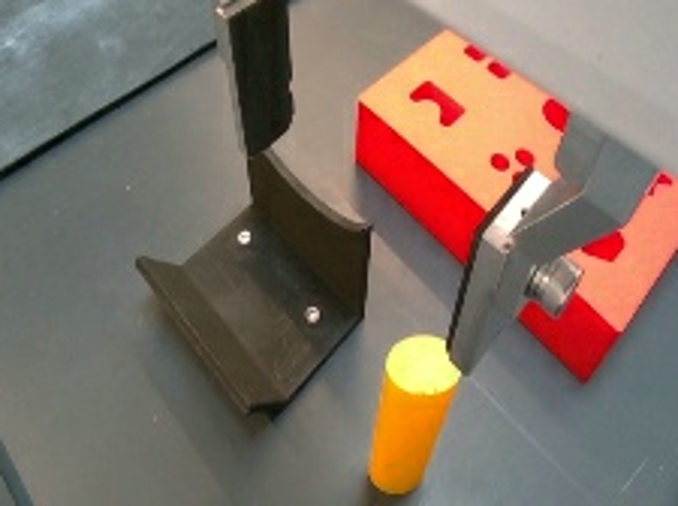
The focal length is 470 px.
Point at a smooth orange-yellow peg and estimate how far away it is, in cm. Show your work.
Position in the image: (420, 381)
Edges: (381, 409), (443, 420)
Size in pixels = √((443 - 381)² + (420 - 409)²) = 63 px
True size ≈ 3.0 cm
Distance = focal length × true size / size in pixels = 470 × 3.0 / 63 = 22.4 cm
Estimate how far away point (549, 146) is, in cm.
35.3
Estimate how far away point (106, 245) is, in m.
0.370
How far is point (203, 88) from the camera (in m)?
0.456
